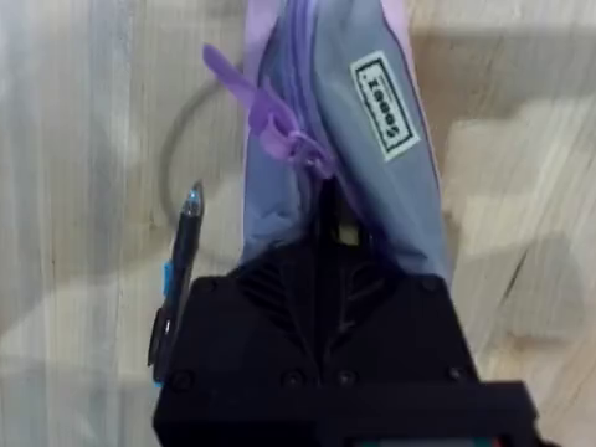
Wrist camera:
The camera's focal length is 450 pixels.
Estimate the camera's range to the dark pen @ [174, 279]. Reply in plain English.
Depth: 280 mm.

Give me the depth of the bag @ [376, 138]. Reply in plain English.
Around 151 mm.

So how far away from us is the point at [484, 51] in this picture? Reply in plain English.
I'd estimate 210 mm.

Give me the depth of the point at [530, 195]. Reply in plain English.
The point at [530, 195] sits about 232 mm away.

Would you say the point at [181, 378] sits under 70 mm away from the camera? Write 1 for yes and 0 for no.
0

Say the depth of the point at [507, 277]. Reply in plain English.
It's about 251 mm away.

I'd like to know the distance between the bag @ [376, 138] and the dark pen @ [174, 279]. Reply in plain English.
About 175 mm, straight-line.

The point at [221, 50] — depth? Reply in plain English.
It's roughly 229 mm from the lens.

